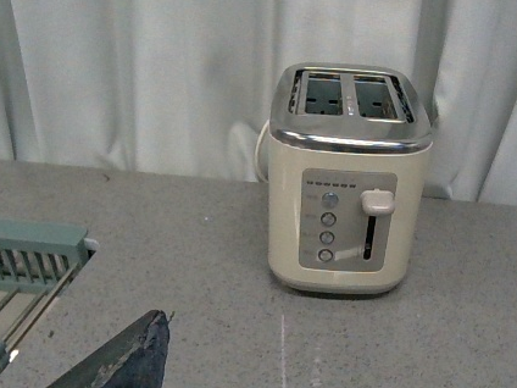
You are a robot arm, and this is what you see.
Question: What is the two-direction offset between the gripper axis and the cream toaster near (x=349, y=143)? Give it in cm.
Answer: Right: 1.5 cm and down: 7.1 cm.

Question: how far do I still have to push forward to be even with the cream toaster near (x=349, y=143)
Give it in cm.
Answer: Roughly 32.2 cm.

